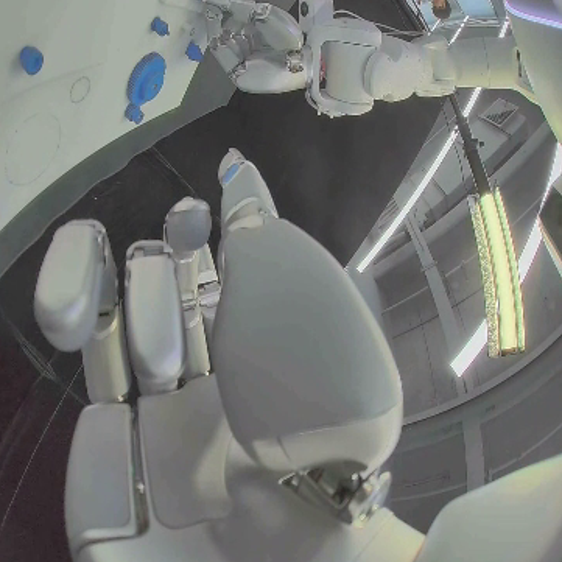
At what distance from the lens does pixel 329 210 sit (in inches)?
48.30

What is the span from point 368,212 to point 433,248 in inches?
78.61

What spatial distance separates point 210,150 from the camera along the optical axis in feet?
2.891

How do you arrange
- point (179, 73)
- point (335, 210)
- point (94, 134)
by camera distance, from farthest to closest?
1. point (335, 210)
2. point (179, 73)
3. point (94, 134)

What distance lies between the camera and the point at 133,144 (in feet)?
0.849

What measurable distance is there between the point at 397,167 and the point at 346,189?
16.26 inches

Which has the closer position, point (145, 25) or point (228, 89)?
point (145, 25)

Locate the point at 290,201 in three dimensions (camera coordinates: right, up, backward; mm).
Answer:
(57, 350, -1131)

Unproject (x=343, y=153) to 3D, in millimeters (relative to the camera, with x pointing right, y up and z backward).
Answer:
(369, 562, -1076)

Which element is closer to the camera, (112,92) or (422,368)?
(112,92)

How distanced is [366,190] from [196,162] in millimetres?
1004

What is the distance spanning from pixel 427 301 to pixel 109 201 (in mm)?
3287

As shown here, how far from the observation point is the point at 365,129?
1.042 meters

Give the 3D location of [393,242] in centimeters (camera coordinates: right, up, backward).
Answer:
(161.1, 39.9, -278.7)

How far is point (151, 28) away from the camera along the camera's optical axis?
4.78 inches

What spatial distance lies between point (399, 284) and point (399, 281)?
0.036 meters

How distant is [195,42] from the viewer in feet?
0.696

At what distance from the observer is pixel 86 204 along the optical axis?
45.1 centimetres

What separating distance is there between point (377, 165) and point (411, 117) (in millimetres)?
388

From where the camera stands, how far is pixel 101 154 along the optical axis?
192 mm

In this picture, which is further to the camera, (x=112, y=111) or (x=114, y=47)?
(x=112, y=111)

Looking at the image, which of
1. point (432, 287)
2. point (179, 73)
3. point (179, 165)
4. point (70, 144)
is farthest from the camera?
point (432, 287)

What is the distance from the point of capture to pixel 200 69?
29.0cm
